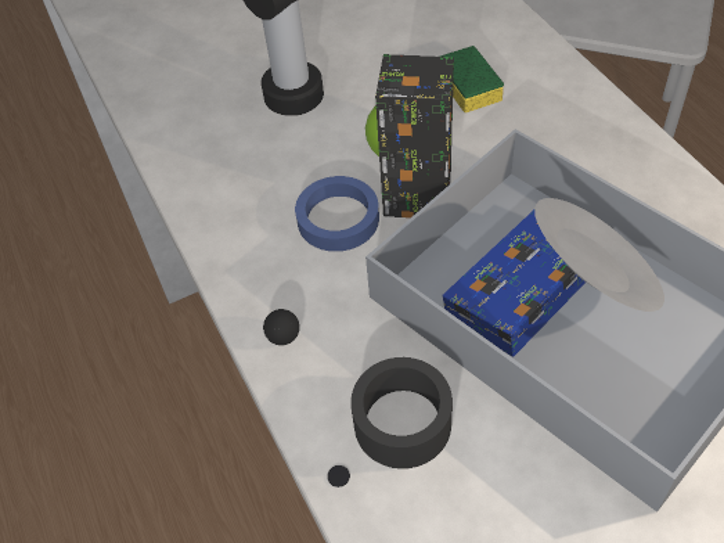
<question>Give the depth of the ball at 281,327 relative to the camera. Measure in centimeters.</question>
<answer>93.1</answer>
<question>i need the depth for the box at 514,288
Measure in centimeters.</question>
<answer>92.6</answer>
<question>How far would I have to move to get from the spot at pixel 612,450 to the box at 514,288 in a straight line (centimeters)?</question>
<answer>20.4</answer>
<question>Depth of the spot at pixel 100,286 from the viewer (centimeters)?</question>
<answer>216.4</answer>
<question>Tell me how far into the scene the spot at pixel 612,450 sits, measured from the camera. Measure in centimeters.</question>
<answer>80.8</answer>
<question>For this image, determine the depth of the plate at 600,255. Measure in centimeters.</question>
<answer>91.6</answer>
